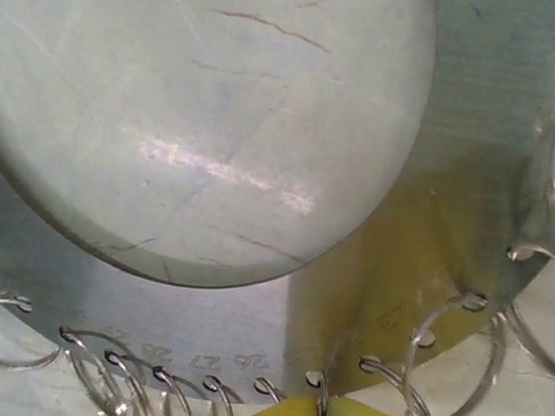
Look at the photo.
<question>depth of point (x=305, y=146)</question>
<answer>Approximately 88 millimeters.</answer>
<question>What distance is there between point (x=82, y=375) and point (x=493, y=200)?</question>
<answer>Approximately 101 millimeters.</answer>
<question>What's the distance from my viewpoint to point (x=17, y=175)?</question>
<answer>Approximately 109 millimeters.</answer>
<question>Work out whether point (x=493, y=200) or point (x=323, y=386) is the more distant one.</question>
<answer>Point (x=323, y=386).</answer>
<question>For this image, is the camera closer to point (x=394, y=354) or not, when compared with point (x=82, y=375)? True or false?</question>
<answer>True.</answer>
<question>Distance of point (x=462, y=255) from camera < 50 millimeters? True or false?</question>
<answer>False.</answer>
<question>How much is the distance from point (x=462, y=255) to point (x=17, y=175)?</question>
<answer>Approximately 88 millimeters.</answer>
